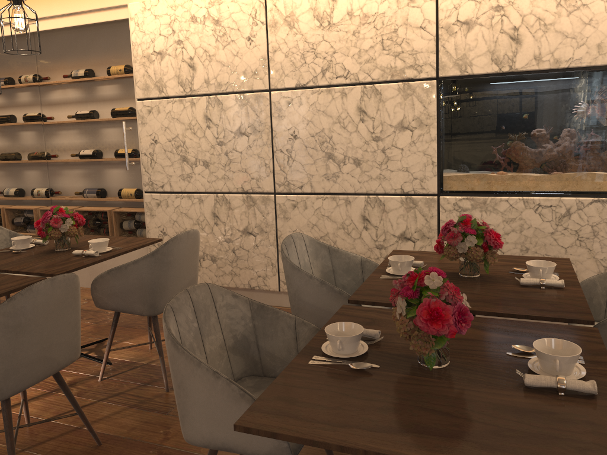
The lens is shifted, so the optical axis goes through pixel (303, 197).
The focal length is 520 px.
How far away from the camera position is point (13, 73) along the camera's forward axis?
499 cm

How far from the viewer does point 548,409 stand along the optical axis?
1287mm

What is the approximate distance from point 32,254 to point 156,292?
96 cm

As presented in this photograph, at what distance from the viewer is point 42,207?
16.7 feet

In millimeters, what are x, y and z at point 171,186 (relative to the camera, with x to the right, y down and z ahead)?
(-1119, -85, 4434)

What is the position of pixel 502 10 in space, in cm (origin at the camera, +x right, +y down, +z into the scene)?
(126, -118, 332)

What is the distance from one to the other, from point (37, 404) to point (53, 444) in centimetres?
45

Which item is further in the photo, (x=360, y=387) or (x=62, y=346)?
(x=62, y=346)

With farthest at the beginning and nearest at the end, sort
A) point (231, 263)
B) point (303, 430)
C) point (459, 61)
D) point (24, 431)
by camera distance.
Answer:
1. point (231, 263)
2. point (459, 61)
3. point (24, 431)
4. point (303, 430)

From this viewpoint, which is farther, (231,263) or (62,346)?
(231,263)

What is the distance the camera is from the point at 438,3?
3456mm

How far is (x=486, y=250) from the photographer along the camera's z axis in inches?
92.0

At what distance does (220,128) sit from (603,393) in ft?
11.0

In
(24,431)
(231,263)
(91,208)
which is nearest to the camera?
(24,431)

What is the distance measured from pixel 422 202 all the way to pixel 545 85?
42.4 inches

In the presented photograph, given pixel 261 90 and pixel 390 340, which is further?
pixel 261 90

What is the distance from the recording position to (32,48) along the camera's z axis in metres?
4.87

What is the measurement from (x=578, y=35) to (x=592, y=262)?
1.41 meters

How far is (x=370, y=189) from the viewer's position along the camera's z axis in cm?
380

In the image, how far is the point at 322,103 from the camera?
3.84 m

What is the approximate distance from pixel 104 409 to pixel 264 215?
1.85 metres

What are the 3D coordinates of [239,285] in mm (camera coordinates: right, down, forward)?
(-530, 728, 4321)

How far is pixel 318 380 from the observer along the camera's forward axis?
148 cm
